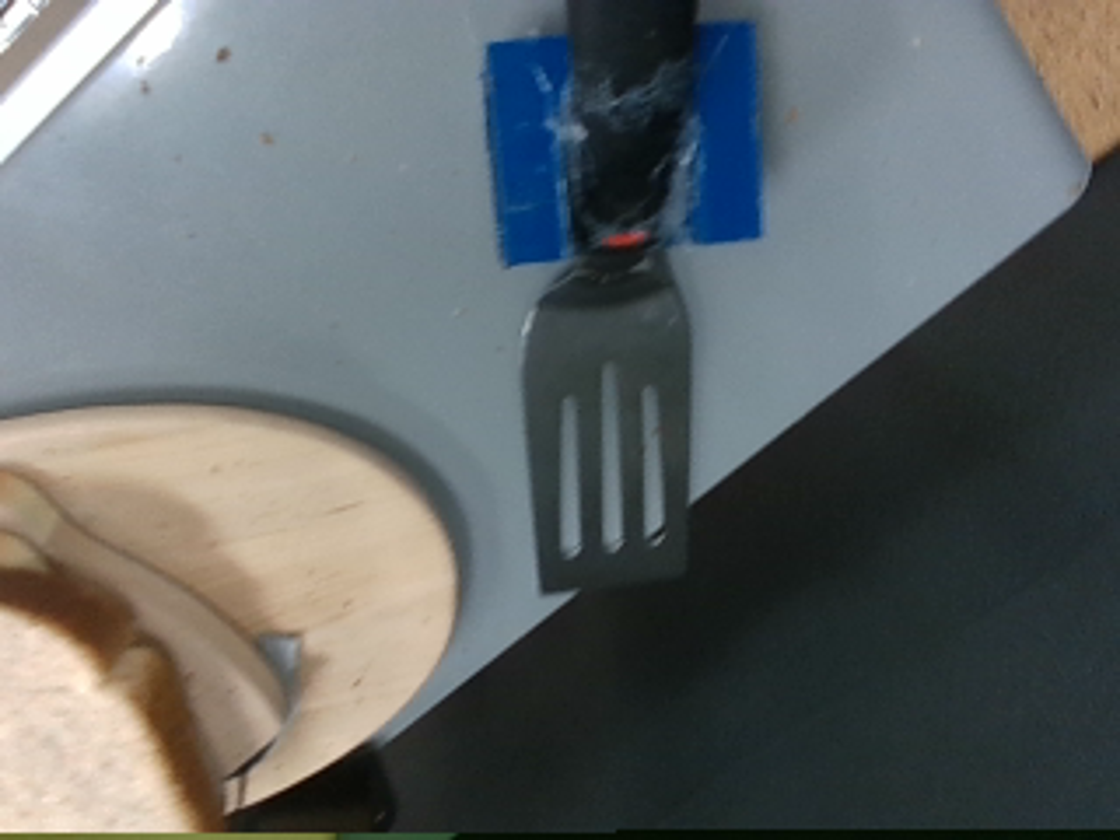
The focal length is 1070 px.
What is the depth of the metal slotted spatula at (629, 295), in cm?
25.7
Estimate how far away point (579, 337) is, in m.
0.258
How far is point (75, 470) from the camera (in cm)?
24.0
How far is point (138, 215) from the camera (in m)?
0.234
